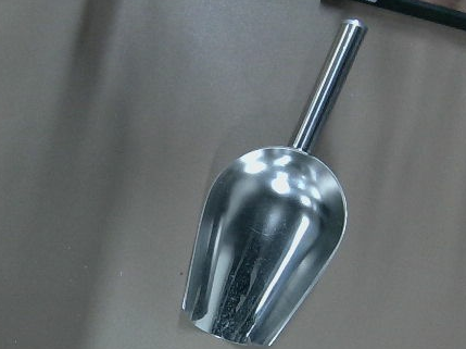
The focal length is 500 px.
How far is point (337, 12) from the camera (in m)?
0.394
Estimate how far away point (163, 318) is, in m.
0.380
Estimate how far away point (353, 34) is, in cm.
33.6
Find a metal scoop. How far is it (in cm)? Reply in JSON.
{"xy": [271, 229], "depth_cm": 36.0}
